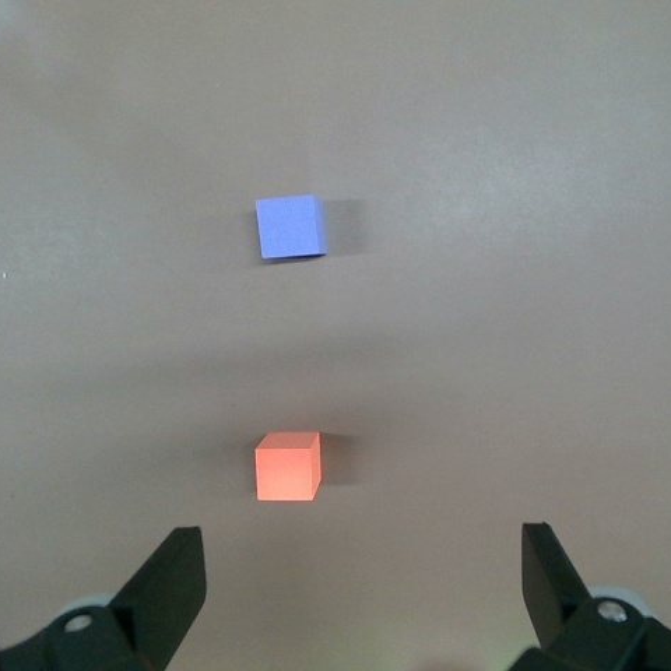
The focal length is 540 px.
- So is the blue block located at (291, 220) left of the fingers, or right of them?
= left
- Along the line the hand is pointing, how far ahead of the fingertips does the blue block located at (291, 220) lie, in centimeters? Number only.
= 40.4
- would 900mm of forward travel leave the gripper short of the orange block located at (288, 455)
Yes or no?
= No.
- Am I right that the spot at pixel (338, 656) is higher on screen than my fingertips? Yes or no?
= No.
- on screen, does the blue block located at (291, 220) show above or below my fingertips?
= Above.
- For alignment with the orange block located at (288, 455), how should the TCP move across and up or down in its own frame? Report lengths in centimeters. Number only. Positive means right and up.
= -10.6, -11.7
